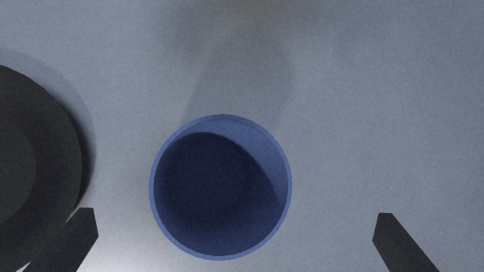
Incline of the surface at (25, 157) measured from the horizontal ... 0 degrees
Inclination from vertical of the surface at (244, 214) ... 2 degrees
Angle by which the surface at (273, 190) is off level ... 90 degrees
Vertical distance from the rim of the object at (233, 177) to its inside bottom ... 8.8 cm
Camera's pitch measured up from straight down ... 13 degrees
